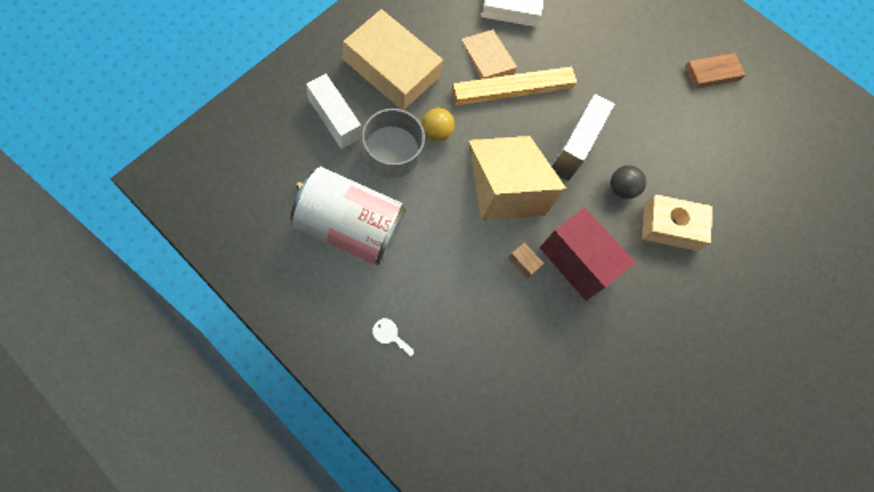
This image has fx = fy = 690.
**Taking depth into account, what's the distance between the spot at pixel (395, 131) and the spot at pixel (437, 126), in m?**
0.06

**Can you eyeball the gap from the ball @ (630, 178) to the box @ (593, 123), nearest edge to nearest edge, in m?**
0.04

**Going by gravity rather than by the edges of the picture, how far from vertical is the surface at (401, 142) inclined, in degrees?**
90

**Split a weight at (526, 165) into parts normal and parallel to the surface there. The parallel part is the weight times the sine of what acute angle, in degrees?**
39

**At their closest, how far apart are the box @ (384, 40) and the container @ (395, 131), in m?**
0.02

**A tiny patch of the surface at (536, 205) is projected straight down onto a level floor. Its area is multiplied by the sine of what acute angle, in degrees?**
0

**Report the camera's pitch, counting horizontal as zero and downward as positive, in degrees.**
71

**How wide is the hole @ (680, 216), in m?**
0.02

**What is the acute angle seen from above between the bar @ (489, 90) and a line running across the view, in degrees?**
12

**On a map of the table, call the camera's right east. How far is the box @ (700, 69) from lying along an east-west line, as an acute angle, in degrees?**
14

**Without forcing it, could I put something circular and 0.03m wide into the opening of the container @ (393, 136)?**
yes

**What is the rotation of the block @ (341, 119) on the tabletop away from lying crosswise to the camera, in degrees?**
56

